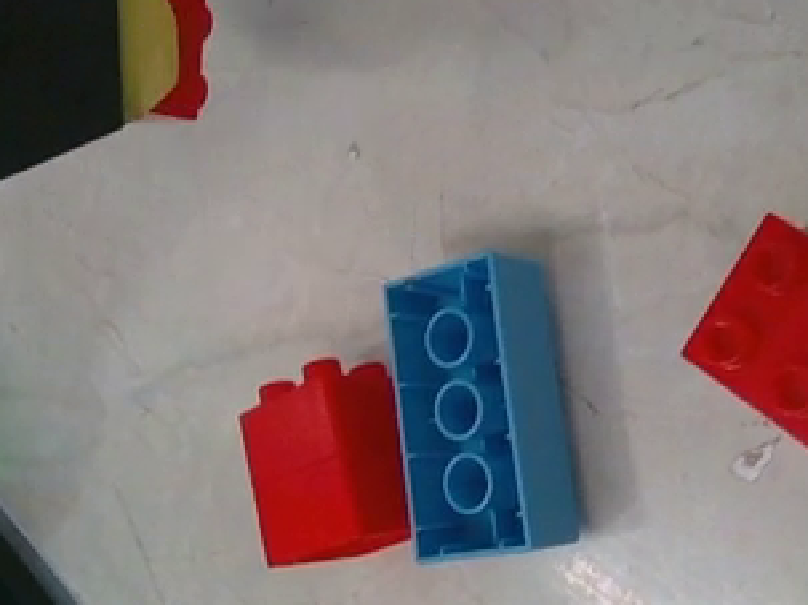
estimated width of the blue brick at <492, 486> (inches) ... 1.4
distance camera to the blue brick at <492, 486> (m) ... 0.221
